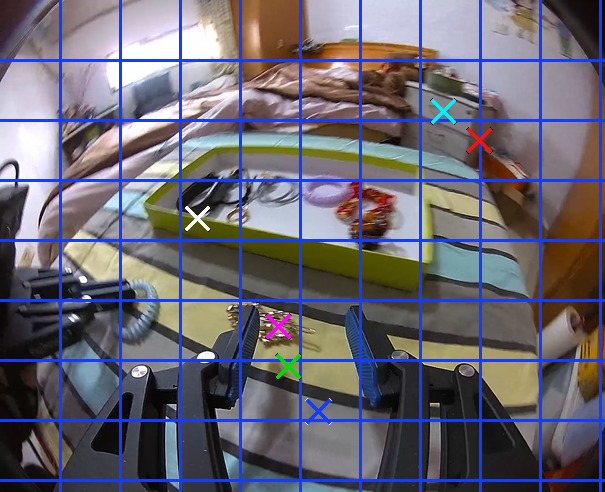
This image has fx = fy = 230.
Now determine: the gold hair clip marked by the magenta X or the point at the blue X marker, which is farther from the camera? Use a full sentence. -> Between the gold hair clip marked by the magenta X and the point at the blue X marker, the greater distance from the camera belongs to the gold hair clip marked by the magenta X.
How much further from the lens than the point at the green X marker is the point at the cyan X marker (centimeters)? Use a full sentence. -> Along the optical axis, the point at the cyan X marker is offset behind the point at the green X marker by 64.3 cm.
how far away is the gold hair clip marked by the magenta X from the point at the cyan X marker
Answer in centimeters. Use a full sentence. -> The segment joining the point at the cyan X marker and the gold hair clip marked by the magenta X has a length of 116.3 cm.
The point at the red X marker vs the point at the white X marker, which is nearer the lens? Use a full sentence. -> Of the two, the point at the red X marker and the point at the white X marker, the one nearest the camera is the point at the white X marker.
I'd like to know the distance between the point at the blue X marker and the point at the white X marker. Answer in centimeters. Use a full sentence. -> Measured in 3D, the distance from the point at the blue X marker to the point at the white X marker is 17.0 cm.
